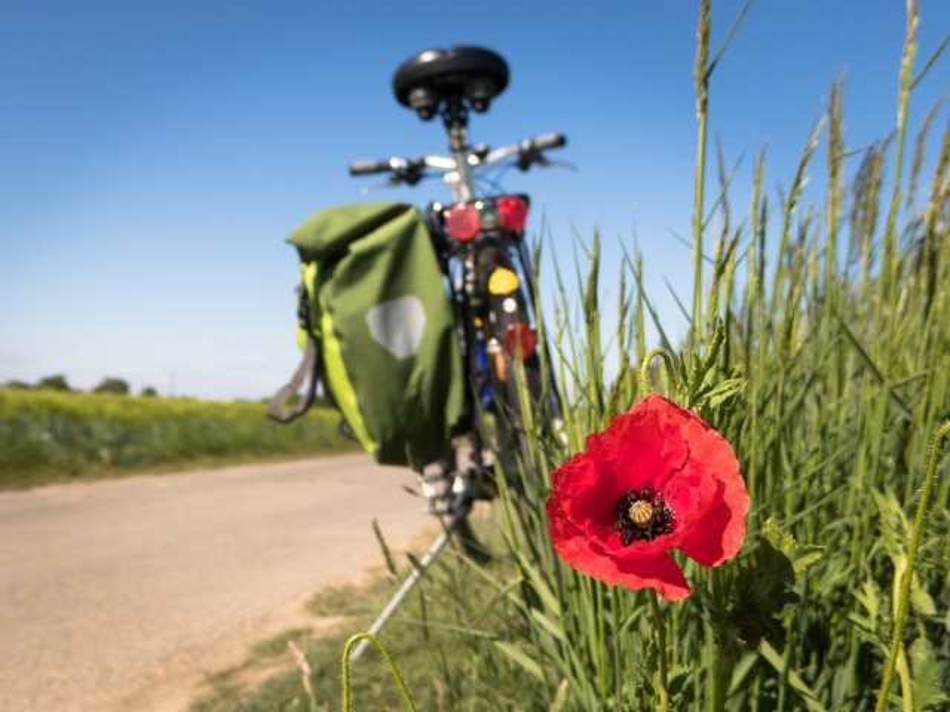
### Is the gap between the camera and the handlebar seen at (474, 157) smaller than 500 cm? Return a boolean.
True

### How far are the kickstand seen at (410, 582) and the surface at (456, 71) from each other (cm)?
approx 98.8 cm

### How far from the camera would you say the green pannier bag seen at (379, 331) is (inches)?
The green pannier bag seen at (379, 331) sits about 67.8 in away.

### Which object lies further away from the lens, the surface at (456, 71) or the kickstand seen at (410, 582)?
the surface at (456, 71)

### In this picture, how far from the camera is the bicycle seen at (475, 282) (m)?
Roughly 1.895 m.

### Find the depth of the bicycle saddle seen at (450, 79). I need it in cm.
Around 210.2 cm.

